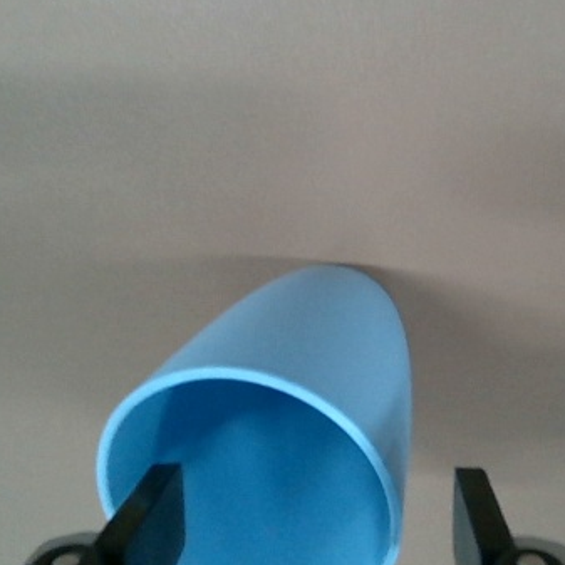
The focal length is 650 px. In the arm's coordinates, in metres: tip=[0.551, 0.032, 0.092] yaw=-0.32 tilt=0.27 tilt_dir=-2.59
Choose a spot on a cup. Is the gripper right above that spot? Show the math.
Cup: at (280, 409)
Going straight down, the gripper lands at: (378, 334)
Error right in the picture ~ -0.026 m
Error up in the picture ~ -0.008 m
Picture right, in the arm's axes = (cos(yaw), sin(yaw)) = (cos(-0.32), sin(-0.32)) = (0.949, -0.315)
Picture up, in the arm's axes = (-sin(yaw), cos(yaw)) = (0.315, 0.949)
Move = error right * picture right + error up * picture up = -0.026 * (0.949, -0.315) + (-0.008) * (0.315, 0.949) = (-0.027, 0.001) m
Goal = tip + move = (0.551, 0.032) + (-0.027, 0.001) = (0.524, 0.033) m
Distance to move = sqrt((-0.027)**2 + 0.001**2) = 0.027 m
Lined up (within 0.02 m)? 0.027 >= 0.02, so no
